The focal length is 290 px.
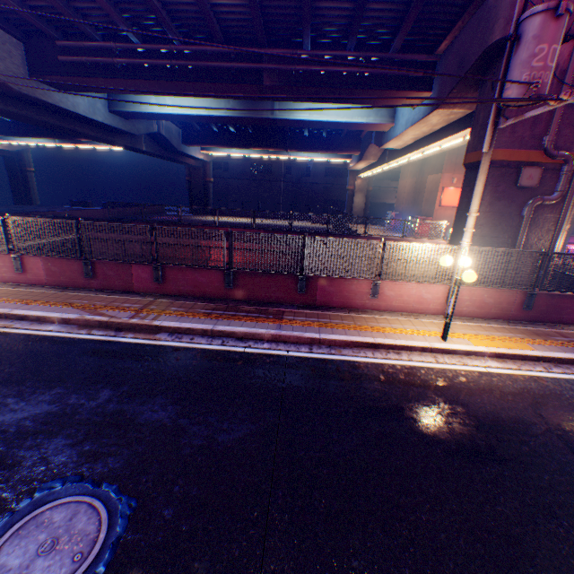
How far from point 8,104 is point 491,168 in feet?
67.3

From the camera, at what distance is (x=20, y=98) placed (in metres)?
13.3

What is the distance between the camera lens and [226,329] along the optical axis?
7.35m

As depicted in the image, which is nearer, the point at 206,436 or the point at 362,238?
the point at 206,436

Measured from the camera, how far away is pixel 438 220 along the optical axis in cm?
2597

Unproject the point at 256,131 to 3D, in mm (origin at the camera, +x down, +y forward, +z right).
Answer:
(-15147, 27938, -2925)

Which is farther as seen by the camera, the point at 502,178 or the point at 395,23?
the point at 395,23

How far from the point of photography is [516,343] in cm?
755

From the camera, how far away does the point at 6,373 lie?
5516 millimetres

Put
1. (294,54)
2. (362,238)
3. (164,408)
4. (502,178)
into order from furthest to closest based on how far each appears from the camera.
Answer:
1. (362,238)
2. (294,54)
3. (502,178)
4. (164,408)

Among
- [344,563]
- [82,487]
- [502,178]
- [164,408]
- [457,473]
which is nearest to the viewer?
[344,563]

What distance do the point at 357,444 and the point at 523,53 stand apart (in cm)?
834

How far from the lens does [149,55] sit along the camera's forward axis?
12328mm

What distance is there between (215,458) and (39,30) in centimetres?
1798

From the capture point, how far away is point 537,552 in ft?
10.3

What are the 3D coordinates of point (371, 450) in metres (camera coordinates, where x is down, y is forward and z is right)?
(2.44, 4.29, 1.27)

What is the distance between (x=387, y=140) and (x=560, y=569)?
1992cm

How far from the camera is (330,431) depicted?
4.59 meters

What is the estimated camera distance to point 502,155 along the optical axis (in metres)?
8.92

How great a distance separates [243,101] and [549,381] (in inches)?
758

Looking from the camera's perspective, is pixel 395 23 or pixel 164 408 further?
pixel 395 23

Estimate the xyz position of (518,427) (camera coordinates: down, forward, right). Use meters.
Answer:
(2.41, 4.92, 3.97)

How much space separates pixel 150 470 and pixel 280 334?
13.3ft
